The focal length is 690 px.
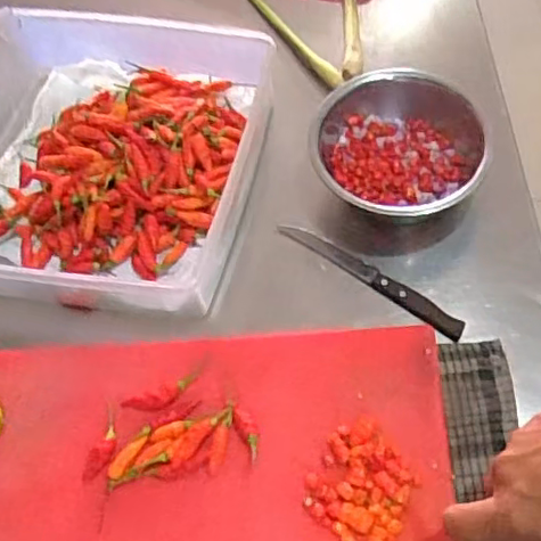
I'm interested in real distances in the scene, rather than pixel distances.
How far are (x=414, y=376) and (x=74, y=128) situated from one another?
40.3 cm

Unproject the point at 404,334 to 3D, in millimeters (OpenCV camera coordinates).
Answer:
(113, 53, 565)

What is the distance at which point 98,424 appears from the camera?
56.8cm

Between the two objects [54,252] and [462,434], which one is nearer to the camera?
[462,434]

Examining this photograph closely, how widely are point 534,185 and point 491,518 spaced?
1.30m

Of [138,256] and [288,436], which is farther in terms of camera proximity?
[138,256]

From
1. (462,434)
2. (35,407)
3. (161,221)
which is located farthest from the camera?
(161,221)

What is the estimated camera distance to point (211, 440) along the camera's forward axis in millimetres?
537

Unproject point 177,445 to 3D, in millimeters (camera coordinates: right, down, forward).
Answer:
(-67, 131, 539)

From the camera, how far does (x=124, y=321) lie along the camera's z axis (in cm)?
64.3

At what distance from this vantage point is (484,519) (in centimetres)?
40.8

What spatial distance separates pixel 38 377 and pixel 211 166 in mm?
232

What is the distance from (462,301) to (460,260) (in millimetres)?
46

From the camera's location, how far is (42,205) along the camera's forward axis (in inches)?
25.64

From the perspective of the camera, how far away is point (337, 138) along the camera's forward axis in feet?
2.17

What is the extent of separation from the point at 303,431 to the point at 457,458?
0.402 ft

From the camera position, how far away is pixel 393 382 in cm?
55.2

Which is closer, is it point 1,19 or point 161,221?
point 161,221

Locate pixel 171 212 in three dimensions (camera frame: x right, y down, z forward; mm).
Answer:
(-85, -53, 635)

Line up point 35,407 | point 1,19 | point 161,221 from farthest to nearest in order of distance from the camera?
1. point 1,19
2. point 161,221
3. point 35,407

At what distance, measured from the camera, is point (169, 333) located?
2.056 ft

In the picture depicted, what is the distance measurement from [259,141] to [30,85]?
0.27m

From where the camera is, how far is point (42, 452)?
1.869 feet
